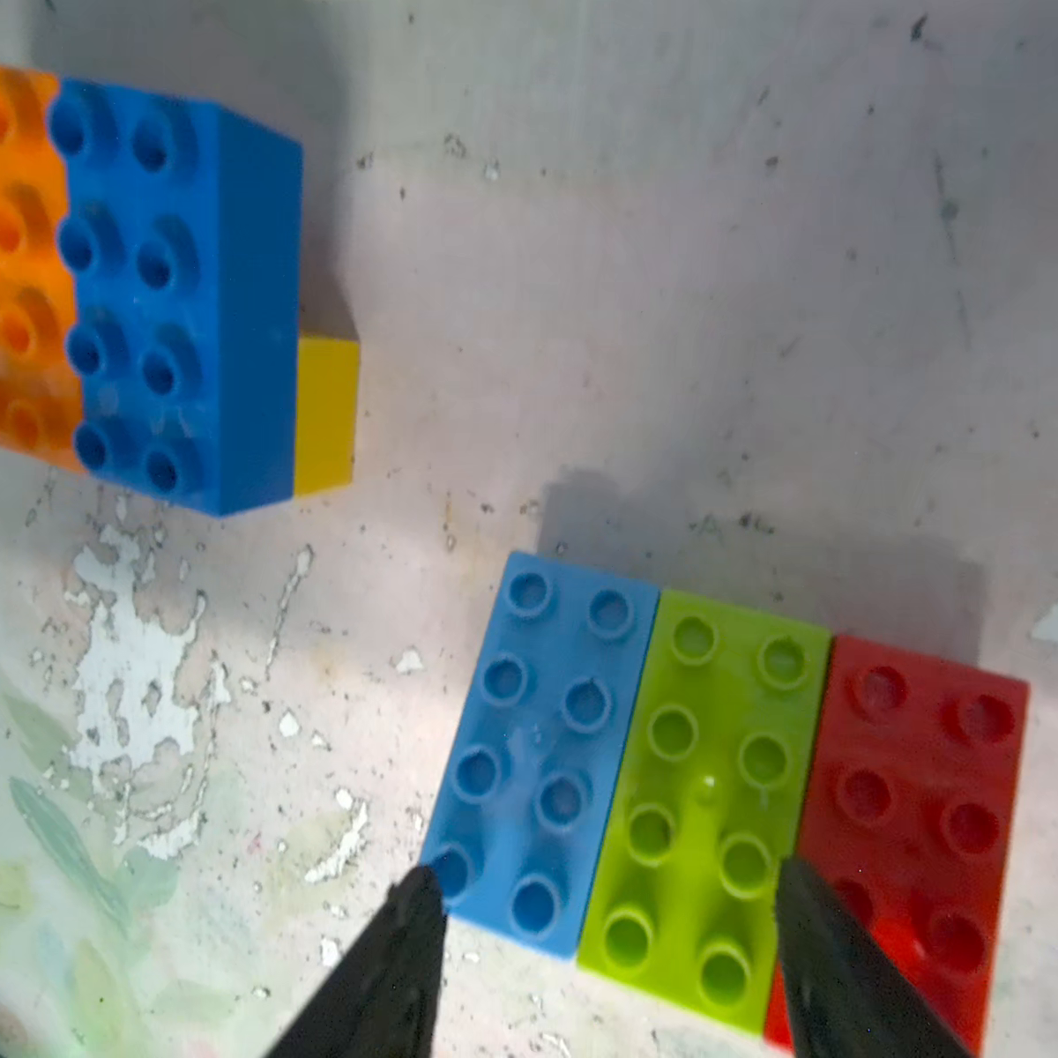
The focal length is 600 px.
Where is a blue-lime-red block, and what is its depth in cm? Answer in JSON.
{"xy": [512, 843], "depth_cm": 10.6}
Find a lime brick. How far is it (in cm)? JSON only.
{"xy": [701, 835], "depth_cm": 10.2}
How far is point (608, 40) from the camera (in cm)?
11.2
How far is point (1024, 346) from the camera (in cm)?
10.5
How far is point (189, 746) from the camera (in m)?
0.187
